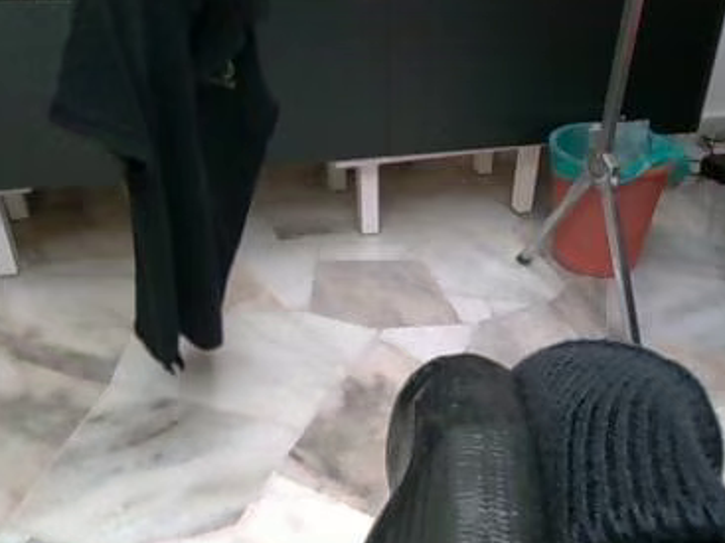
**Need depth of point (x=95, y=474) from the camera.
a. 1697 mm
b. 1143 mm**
b.

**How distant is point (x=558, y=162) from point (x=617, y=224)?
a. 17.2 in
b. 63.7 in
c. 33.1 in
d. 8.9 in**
d.

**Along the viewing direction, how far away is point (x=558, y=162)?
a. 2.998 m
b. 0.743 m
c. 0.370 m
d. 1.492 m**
d.

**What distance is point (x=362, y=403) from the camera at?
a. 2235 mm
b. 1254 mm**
b.

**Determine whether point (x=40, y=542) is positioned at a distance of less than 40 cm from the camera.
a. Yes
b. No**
b.

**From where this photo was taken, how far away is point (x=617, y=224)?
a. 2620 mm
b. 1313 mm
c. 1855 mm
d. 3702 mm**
b.

